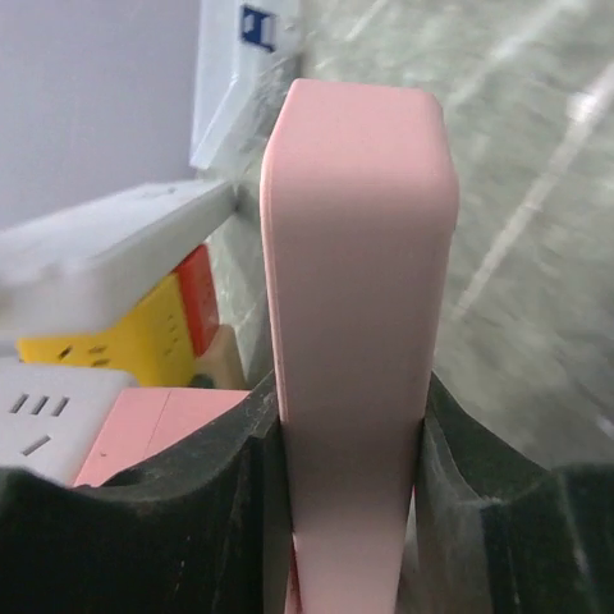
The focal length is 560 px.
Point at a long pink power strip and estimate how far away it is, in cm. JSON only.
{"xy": [358, 191], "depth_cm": 7.5}
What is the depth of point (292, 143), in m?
0.078
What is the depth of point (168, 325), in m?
0.300
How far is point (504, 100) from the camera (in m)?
0.194
